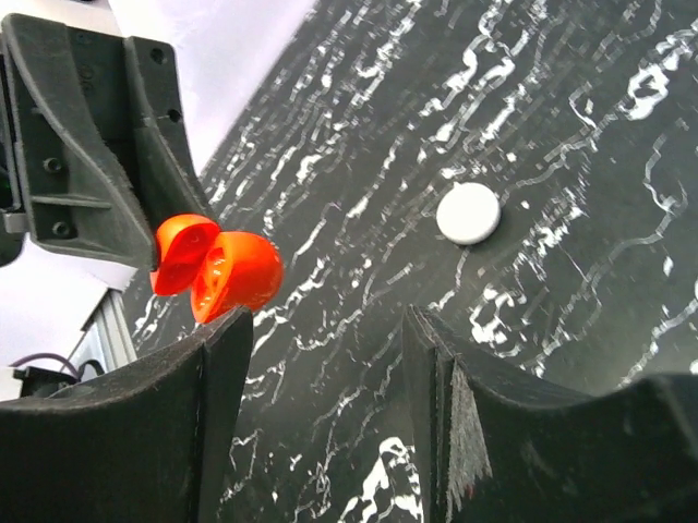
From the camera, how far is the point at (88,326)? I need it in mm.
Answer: Close to 769mm.
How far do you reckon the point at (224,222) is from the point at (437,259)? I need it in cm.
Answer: About 35.5cm apart.
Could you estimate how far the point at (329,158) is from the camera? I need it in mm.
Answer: 504mm, roughly.
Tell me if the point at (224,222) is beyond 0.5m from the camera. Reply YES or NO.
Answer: YES
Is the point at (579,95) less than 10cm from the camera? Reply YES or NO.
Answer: NO
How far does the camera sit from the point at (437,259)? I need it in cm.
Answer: 35.5cm, roughly.
